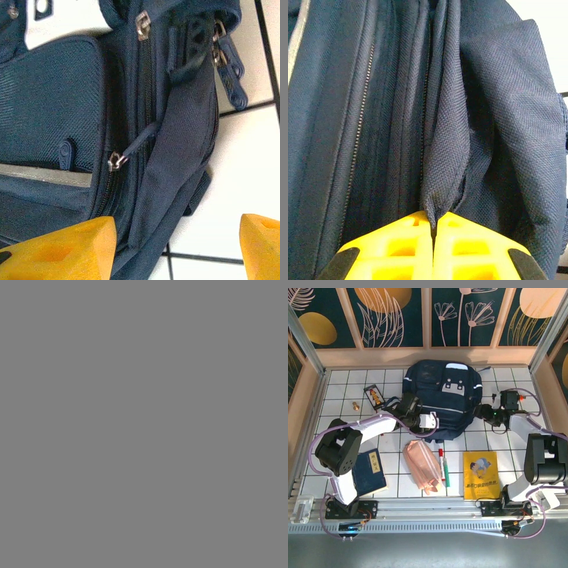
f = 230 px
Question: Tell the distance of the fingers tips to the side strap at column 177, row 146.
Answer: approx. 57 mm

